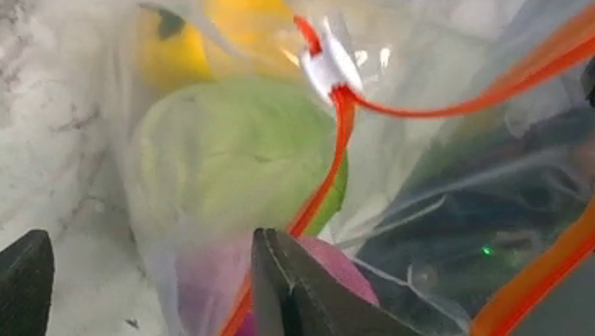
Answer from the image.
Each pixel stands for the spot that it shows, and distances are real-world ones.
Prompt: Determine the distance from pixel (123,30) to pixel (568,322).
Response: 46.2 cm

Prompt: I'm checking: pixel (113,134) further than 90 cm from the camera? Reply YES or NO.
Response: NO

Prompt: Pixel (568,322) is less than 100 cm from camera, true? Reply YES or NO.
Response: YES

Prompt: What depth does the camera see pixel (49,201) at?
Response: 34.9 cm

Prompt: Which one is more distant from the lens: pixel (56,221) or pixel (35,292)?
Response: pixel (56,221)

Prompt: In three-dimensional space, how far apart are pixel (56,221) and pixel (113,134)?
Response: 5.7 cm

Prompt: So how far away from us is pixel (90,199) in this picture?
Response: 36.4 cm

